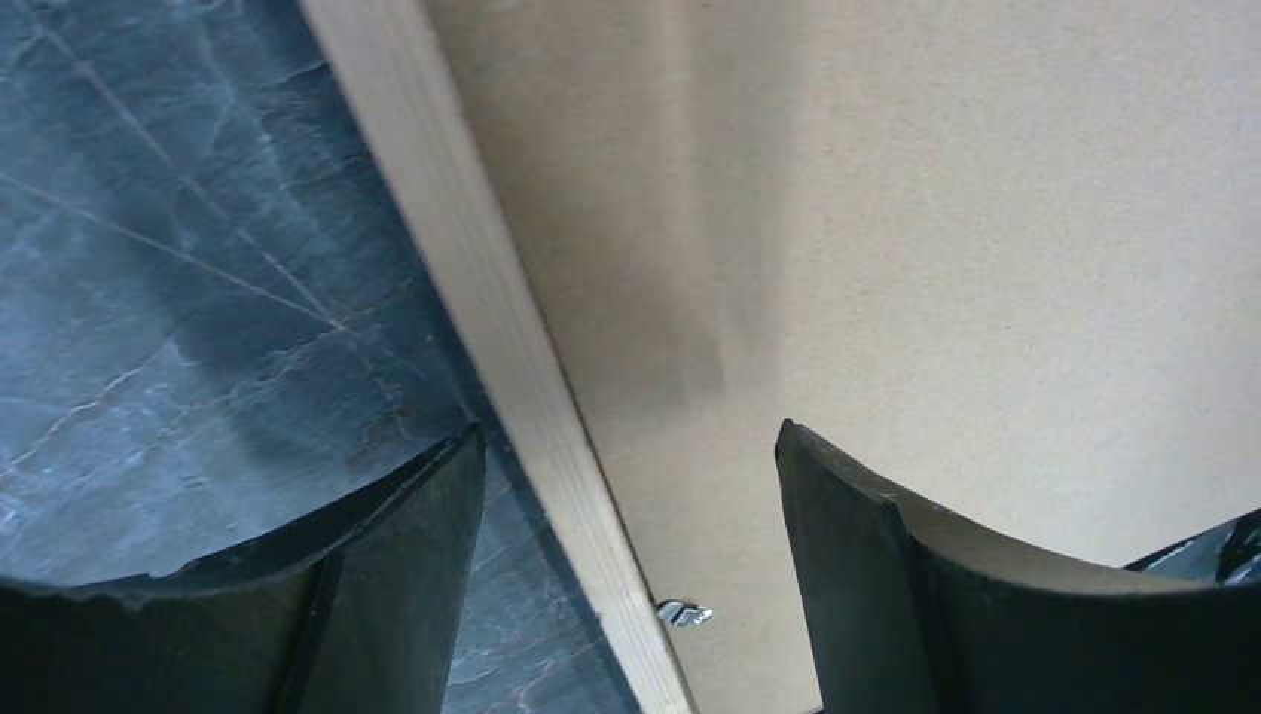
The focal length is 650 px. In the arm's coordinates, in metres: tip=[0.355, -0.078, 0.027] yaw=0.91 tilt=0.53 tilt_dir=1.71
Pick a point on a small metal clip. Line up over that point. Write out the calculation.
Small metal clip: at (675, 613)
Going straight down, the gripper lands at: (617, 417)
Error right in the image: about 0.020 m
Error up in the image: about -0.082 m
Image right, in the arm's axes = (cos(yaw), sin(yaw)) = (cos(0.91), sin(0.91)) = (0.614, 0.790)
Image up, in the arm's axes = (-sin(yaw), cos(yaw)) = (-0.790, 0.614)
Move = error right * image right + error up * image up = 0.020 * (0.614, 0.790) + (-0.082) * (-0.790, 0.614) = (0.077, -0.035) m
Target = tip + move = (0.355, -0.078) + (0.077, -0.035) = (0.432, -0.113) m
Length of the move = sqrt(0.077^2 + (-0.035)^2) = 0.085 m
Lined up before the move (within 0.02 m)? 0.085 >= 0.02, so no
